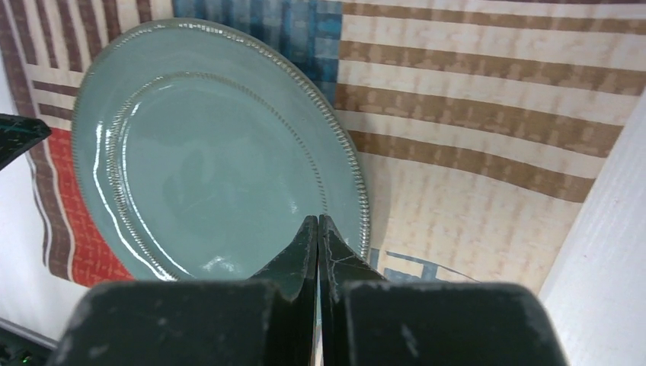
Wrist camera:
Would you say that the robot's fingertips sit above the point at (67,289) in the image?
yes
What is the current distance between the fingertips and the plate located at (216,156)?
3.8 in
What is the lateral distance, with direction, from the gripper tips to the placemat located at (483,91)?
3.1 in right
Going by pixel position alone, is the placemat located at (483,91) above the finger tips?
yes
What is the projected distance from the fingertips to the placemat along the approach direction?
2.1 in
